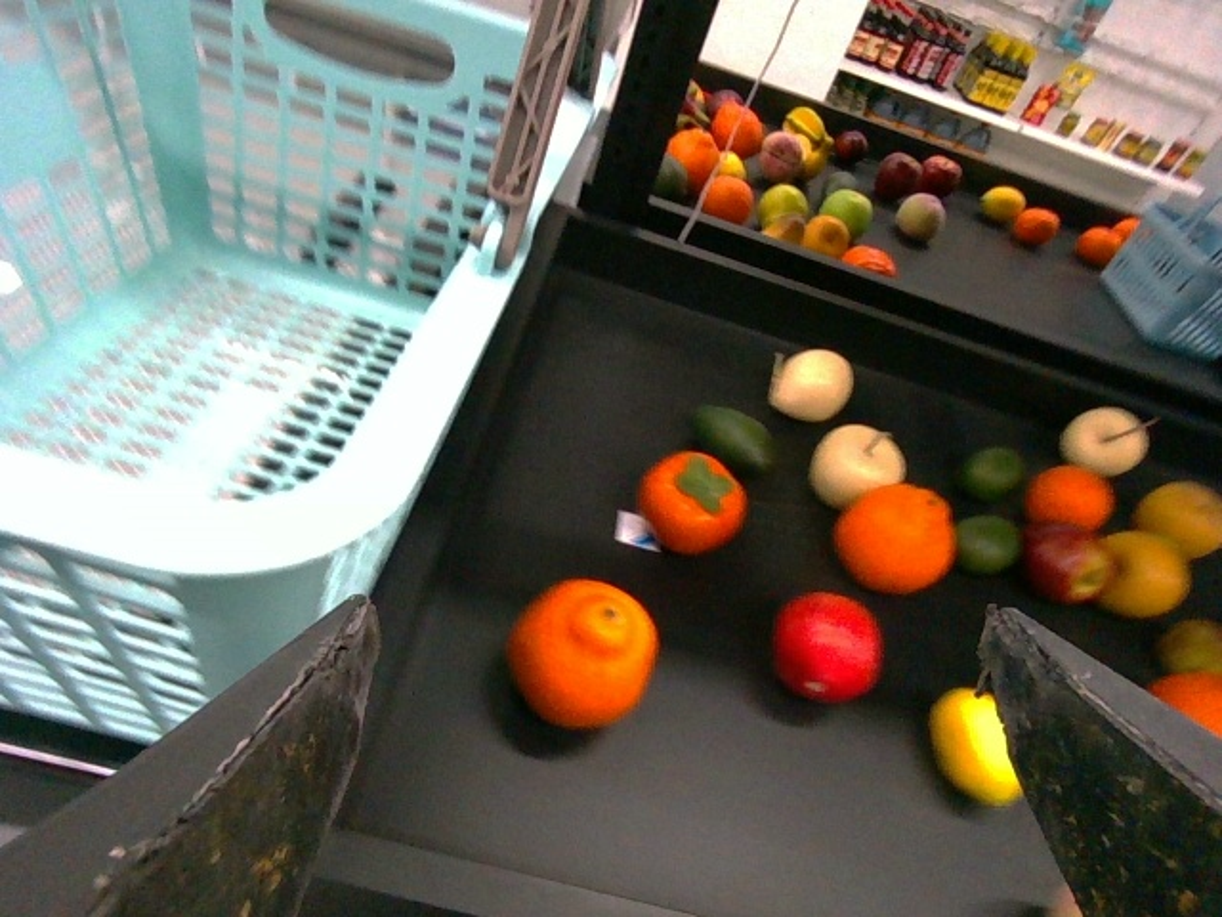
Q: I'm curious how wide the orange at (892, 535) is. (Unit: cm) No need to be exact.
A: roughly 10cm
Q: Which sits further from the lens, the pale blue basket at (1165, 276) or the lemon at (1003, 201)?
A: the lemon
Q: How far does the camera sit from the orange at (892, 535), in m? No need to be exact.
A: roughly 0.64m
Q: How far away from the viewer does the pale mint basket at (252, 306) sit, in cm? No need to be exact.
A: roughly 46cm
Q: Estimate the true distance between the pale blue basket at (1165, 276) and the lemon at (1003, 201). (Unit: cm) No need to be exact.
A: roughly 34cm
